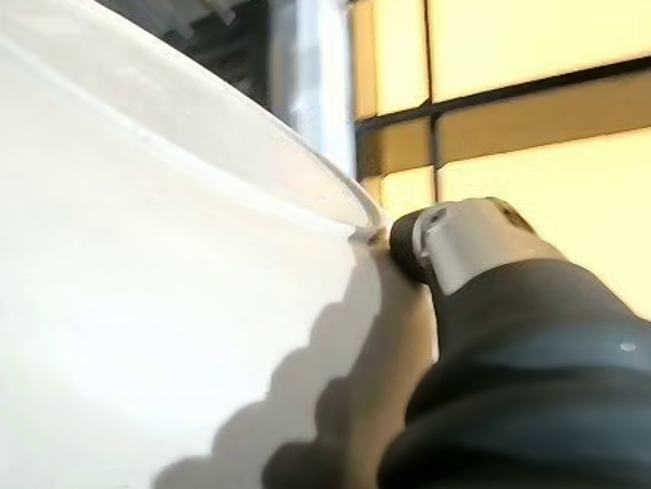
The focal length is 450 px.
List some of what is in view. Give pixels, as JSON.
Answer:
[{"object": "plate", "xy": [61, 289]}]

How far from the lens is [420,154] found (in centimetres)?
39.1

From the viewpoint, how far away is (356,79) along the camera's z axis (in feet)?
1.202

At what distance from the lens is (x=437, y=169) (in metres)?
0.387

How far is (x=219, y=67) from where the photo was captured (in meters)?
0.278
